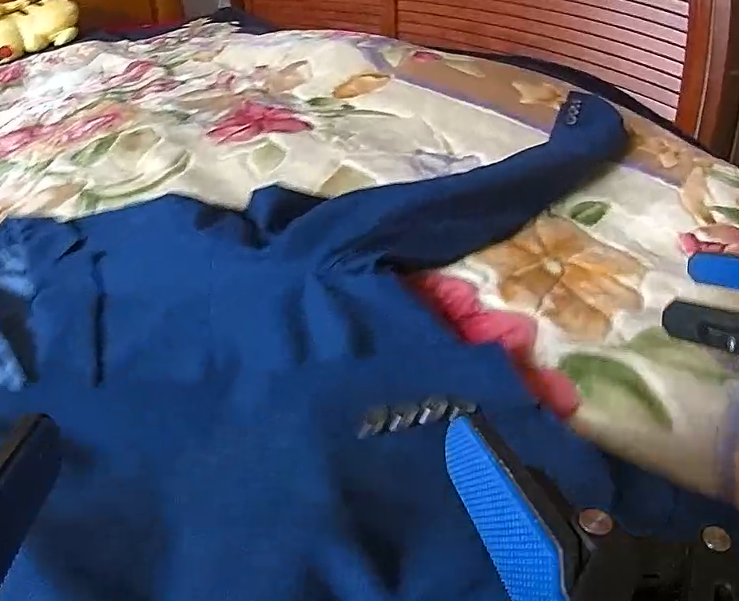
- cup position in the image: Not in frame.
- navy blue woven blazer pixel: (233, 388)
